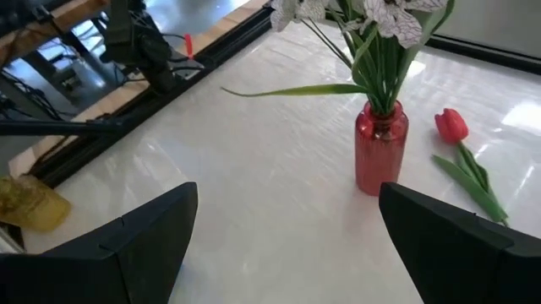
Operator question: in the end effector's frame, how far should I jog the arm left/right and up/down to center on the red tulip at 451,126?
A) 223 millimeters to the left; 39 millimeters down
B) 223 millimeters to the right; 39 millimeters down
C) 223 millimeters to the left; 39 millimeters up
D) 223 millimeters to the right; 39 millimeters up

B

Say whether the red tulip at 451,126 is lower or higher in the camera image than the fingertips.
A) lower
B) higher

B

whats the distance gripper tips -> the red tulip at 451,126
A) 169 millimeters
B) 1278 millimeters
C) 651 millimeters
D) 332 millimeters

D

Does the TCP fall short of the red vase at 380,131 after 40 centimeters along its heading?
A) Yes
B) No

B

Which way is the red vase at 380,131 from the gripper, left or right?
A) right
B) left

A

